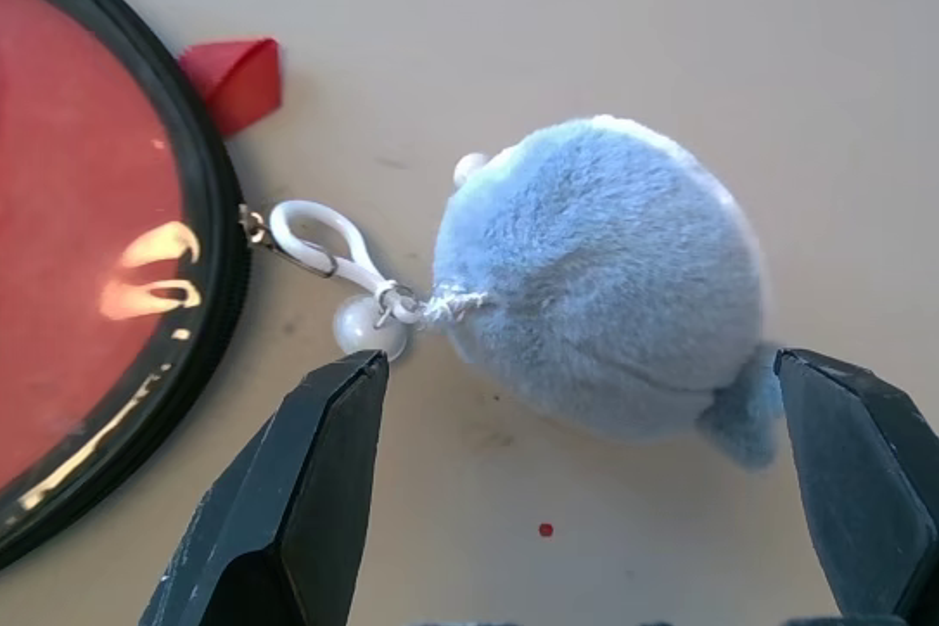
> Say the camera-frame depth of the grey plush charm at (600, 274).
About 13.1 cm.
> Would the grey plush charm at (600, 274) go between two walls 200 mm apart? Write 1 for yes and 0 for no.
1
